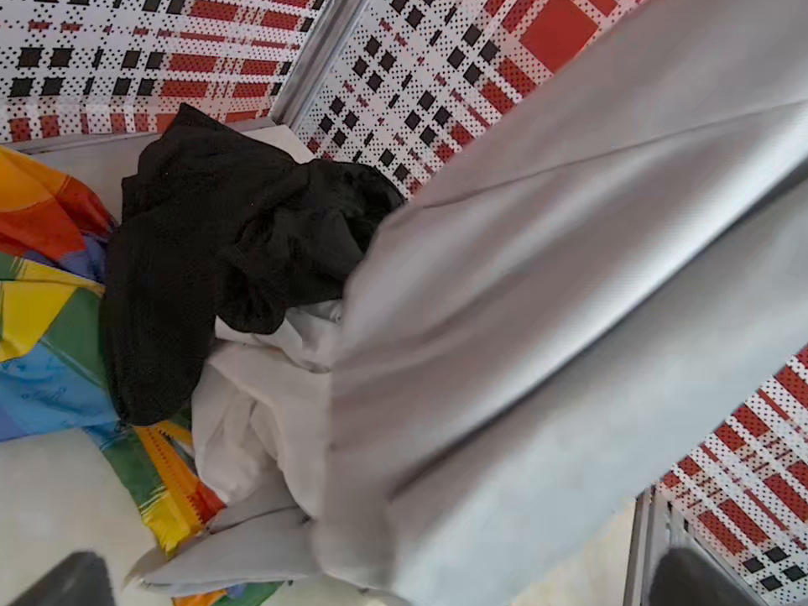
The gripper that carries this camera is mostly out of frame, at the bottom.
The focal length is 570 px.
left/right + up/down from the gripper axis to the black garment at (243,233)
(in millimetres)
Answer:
It's 95 mm left and 81 mm down in the gripper's frame.
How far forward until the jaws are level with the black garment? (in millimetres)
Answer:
318 mm more.
